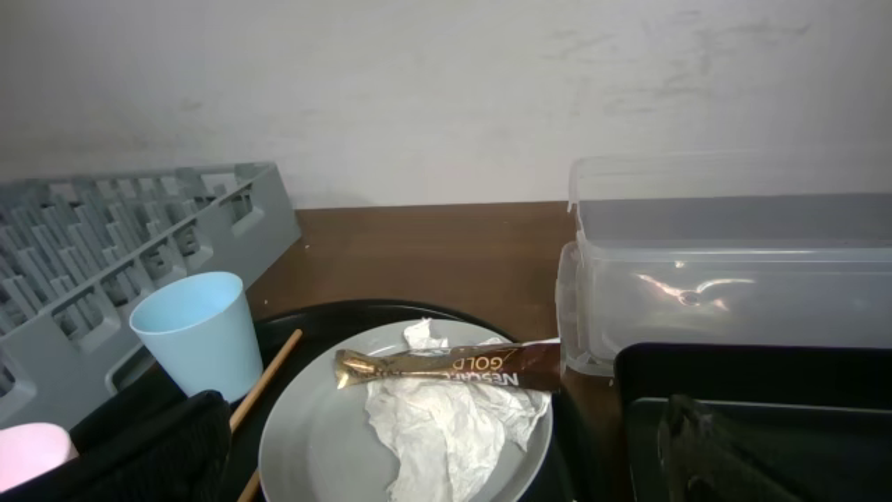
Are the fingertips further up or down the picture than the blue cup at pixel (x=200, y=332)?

down

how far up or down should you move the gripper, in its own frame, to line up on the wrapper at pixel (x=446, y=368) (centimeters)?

11.8 cm down

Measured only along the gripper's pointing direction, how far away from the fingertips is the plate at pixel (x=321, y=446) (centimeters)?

14.7 cm

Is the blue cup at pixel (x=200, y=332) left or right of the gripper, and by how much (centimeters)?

16.3 cm to the left

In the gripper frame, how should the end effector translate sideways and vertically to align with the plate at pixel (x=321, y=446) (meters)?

0.082 m to the left; 0.173 m down

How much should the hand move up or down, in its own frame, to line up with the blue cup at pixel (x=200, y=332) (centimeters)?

10.4 cm down

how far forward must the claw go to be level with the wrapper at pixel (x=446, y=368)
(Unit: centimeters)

16.0 cm

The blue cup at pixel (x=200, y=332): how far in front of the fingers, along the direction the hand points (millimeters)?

178 mm

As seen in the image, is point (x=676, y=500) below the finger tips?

yep

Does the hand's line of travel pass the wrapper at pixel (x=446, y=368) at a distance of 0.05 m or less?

nope

